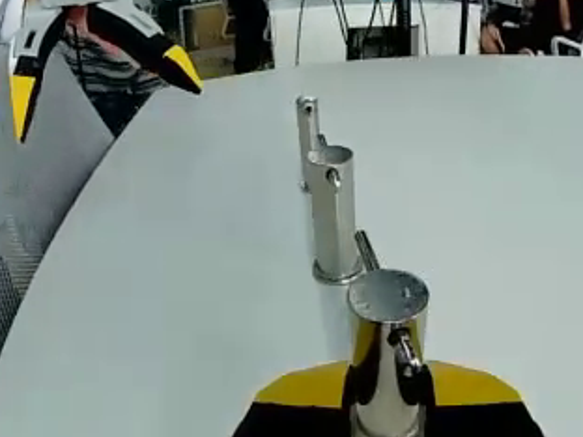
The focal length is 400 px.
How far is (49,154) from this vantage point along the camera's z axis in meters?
0.32

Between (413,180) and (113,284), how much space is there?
207mm

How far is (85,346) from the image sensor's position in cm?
17.2

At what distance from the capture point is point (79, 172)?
355 mm

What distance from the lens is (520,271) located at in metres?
0.18

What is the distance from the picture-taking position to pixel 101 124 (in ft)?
1.35

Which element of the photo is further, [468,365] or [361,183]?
[361,183]

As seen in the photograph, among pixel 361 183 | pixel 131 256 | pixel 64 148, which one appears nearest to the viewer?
pixel 131 256

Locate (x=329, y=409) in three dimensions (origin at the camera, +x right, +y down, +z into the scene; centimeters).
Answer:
(0.7, 4.3, 8.2)

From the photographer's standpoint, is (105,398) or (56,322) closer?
(105,398)

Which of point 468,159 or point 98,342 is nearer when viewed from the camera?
point 98,342

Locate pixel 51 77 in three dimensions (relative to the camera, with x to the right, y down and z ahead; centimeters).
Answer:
(-26.5, -14.0, 34.7)

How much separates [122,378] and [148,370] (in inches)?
0.53

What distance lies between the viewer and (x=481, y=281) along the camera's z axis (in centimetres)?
17.6

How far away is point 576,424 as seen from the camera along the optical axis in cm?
10.3

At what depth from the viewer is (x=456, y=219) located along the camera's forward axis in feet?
0.72

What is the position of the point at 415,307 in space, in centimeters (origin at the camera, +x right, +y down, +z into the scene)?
(2.8, 2.1, 8.5)

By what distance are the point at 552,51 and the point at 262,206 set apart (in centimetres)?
226.9

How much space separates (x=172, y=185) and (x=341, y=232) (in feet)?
0.58

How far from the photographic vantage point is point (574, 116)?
1.119 feet

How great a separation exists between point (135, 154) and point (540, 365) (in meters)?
0.37

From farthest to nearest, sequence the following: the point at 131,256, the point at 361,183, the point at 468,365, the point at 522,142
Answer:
the point at 522,142 → the point at 361,183 → the point at 131,256 → the point at 468,365

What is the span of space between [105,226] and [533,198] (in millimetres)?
296
